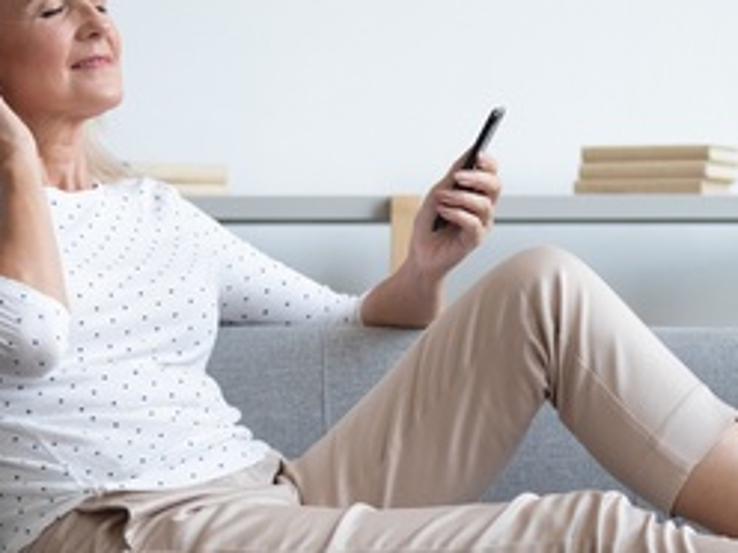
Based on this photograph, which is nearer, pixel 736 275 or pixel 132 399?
pixel 132 399

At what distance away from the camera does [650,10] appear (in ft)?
12.3

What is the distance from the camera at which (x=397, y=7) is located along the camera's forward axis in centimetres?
374

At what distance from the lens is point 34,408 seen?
269 centimetres

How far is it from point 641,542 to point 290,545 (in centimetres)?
35

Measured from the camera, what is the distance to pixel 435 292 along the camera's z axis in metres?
2.98

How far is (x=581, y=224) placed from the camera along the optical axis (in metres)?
3.75

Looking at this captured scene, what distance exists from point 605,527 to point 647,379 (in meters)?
0.23

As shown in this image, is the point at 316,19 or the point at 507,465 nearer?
the point at 507,465

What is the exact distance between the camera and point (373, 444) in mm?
2787

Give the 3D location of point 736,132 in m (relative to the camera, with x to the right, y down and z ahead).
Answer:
(0.55, -0.22, 3.73)

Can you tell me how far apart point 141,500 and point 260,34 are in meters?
1.26

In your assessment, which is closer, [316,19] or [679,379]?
[679,379]

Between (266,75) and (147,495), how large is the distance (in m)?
1.21

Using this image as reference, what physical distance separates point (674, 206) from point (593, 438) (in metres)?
0.82

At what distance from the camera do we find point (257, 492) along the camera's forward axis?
107 inches

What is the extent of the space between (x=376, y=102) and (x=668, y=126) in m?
0.44

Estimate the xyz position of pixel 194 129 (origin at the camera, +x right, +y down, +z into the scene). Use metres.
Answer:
(-0.26, -0.22, 3.74)

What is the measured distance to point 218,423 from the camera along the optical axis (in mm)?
2813

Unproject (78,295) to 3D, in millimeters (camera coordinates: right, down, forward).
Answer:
(-320, 21, 2778)

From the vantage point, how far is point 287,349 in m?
3.00
